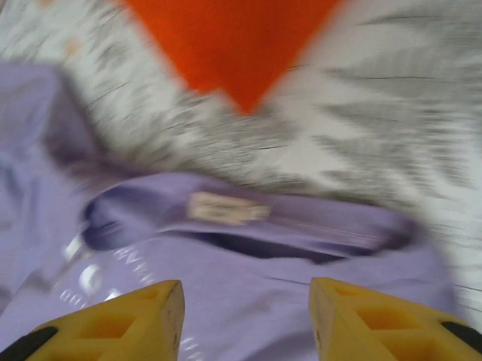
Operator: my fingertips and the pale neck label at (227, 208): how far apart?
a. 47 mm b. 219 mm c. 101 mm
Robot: c
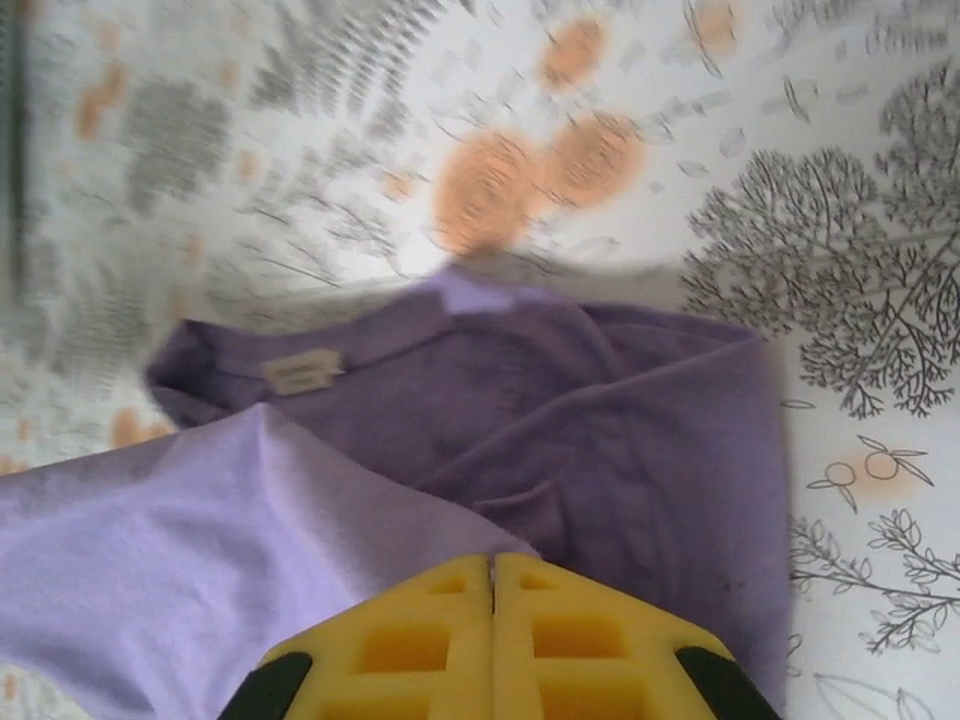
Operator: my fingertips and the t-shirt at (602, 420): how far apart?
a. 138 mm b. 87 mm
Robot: b
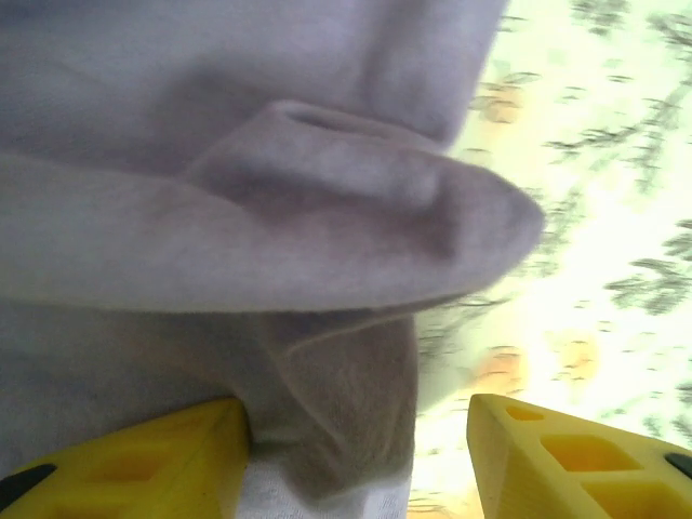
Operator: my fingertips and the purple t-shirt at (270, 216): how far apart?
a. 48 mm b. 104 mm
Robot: a
